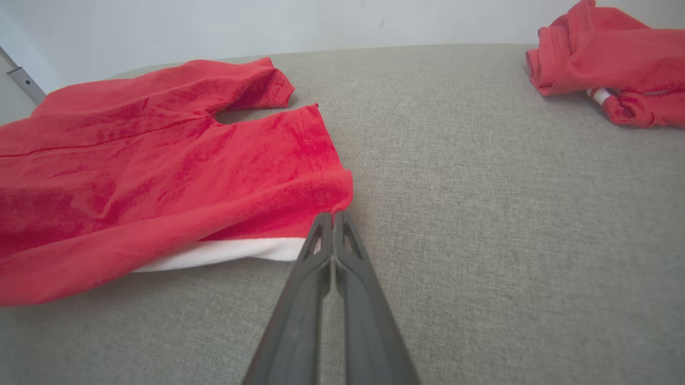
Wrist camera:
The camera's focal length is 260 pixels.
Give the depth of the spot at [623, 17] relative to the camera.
233 mm.
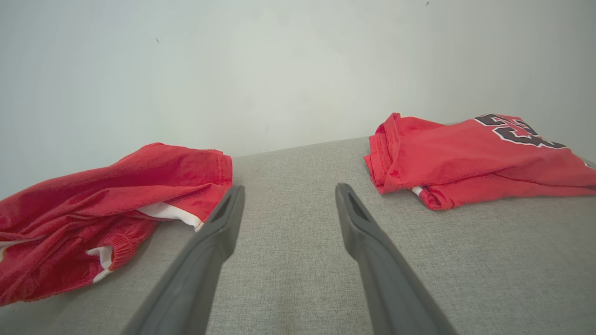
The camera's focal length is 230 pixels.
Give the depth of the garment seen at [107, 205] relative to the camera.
225 mm.
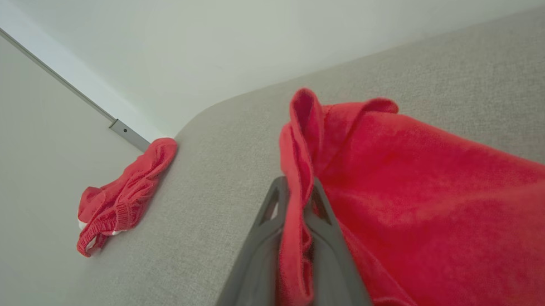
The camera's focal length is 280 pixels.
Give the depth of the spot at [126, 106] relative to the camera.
1001 mm.
